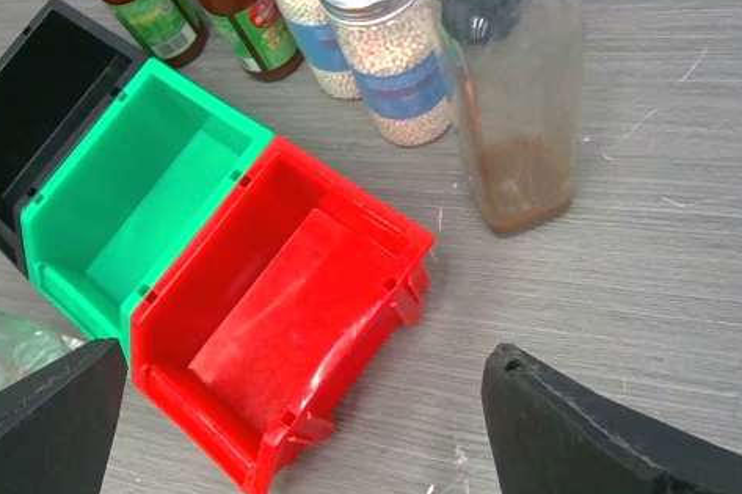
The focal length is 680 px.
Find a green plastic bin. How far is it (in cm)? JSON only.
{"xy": [130, 195], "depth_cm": 50.8}
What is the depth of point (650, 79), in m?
0.432
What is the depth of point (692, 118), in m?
0.417
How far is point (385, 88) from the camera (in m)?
0.404
